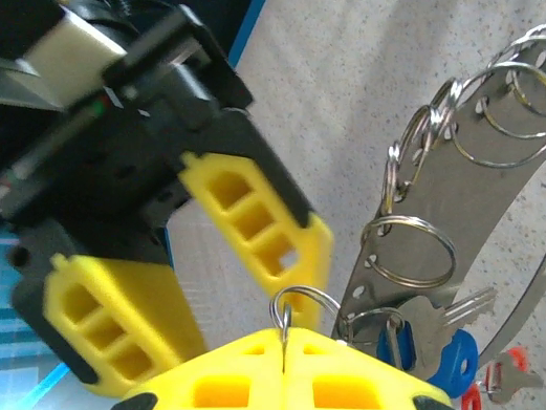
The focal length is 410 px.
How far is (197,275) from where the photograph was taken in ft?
2.361

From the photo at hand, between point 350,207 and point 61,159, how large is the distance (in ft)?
1.015

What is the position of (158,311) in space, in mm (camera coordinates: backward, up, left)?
(-134, -35, 37)

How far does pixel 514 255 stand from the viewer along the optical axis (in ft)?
0.849

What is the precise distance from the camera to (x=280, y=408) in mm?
62

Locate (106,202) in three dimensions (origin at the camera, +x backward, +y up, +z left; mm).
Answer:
(-142, 1, 58)

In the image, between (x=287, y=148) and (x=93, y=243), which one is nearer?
(x=93, y=243)

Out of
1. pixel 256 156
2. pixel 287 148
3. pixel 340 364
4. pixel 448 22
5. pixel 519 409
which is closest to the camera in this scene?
pixel 340 364

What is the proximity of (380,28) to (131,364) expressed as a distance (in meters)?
0.367

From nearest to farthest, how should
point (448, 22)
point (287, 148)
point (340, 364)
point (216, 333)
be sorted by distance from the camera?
point (340, 364)
point (448, 22)
point (287, 148)
point (216, 333)

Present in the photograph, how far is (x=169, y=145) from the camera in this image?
0.115 m

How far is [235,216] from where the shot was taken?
0.115 meters

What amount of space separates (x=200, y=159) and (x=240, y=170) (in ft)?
0.038

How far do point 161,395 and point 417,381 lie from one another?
4.2 centimetres

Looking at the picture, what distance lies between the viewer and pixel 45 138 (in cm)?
12.1

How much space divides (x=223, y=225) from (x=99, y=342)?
0.052 meters

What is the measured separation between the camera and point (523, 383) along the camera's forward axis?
0.795 ft

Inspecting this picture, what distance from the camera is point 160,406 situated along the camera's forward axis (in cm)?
6.2

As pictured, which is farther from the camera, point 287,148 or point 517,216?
point 287,148

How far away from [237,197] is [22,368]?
0.686 meters

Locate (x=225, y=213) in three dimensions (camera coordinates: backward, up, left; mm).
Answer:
(-114, -2, 13)

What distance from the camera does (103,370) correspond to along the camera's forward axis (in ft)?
0.392

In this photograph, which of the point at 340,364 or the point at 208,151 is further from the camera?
the point at 208,151
